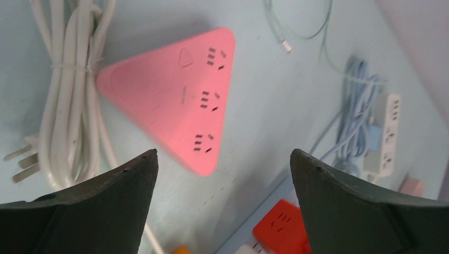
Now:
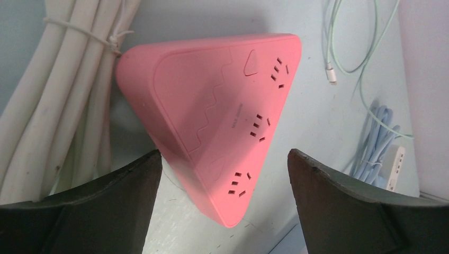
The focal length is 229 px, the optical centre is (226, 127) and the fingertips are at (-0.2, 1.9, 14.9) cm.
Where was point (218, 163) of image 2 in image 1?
[177, 129]
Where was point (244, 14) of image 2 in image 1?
[187, 20]
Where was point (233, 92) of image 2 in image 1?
[174, 81]
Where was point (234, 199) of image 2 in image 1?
[201, 155]
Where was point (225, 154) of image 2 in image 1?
[180, 123]
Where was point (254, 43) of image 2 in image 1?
[184, 43]
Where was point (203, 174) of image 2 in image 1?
[167, 137]
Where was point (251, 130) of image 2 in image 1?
[201, 103]
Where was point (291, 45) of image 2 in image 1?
[221, 35]
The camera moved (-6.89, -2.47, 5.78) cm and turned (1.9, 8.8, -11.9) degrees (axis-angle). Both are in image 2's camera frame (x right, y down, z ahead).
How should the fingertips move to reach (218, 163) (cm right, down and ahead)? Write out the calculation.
In image 1: (177, 129)
Lens distortion: small
Corrected for the turn = (177, 129) rotated by (-1.9, -8.8, 11.9) degrees = (139, 122)
Shift in x = 139 − 218 = -79 px
Pixels from centre = 139 − 226 = -87 px
Depth = (focal length × move right − pixels from centre × move ahead) ÷ shift = (229 × (-6.89) − (-87) × 5.78) ÷ (-79) = (-1577.81 − (-502.86)) ÷ (-79) = -1074.95 ÷ (-79) = 13.6 cm
Right of the camera = (x − centre x) × depth ÷ focal length = (218 − 226) × 13.6 ÷ 229 = -0.5 cm
Down from the camera = (y − centre y) × depth ÷ focal length = (163 − 127) × 13.6 ÷ 229 = 2.1 cm
From the fingertips = (right, down, depth) − fingertips = (-0.5, 2.1, 13.6) − (-0.2, 1.9, 14.9) = (-0.3, 0.2, -1.3) cm
Between the fingers? yes
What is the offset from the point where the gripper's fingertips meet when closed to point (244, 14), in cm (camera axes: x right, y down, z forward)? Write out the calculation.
In image 1: (187, 20)
Lens distortion: small
Corrected for the turn = (187, 20) rotated by (-1.9, -8.8, 11.9) degrees = (174, 16)
Shift in x = 174 − 244 = -70 px
Pixels from centre = 174 − 226 = -52 px
Depth = (focal length × move right − pixels from centre × move ahead) ÷ shift = (229 × (-6.89) − (-52) × 5.78) ÷ (-70) = (-1577.81 − (-300.56)) ÷ (-70) = -1277.25 ÷ (-70) = 18.2 cm
Right of the camera = (x − centre x) × depth ÷ focal length = (244 − 226) × 18.2 ÷ 229 = 1.4 cm
Down from the camera = (y − centre y) × depth ÷ focal length = (14 − 127) × 18.2 ÷ 229 = -9.0 cm
From the fingertips = (right, down, depth) − fingertips = (1.4, -9.0, 18.2) − (-0.2, 1.9, 14.9) = (1.6, -10.9, 3.3) cm
Between the fingers? no
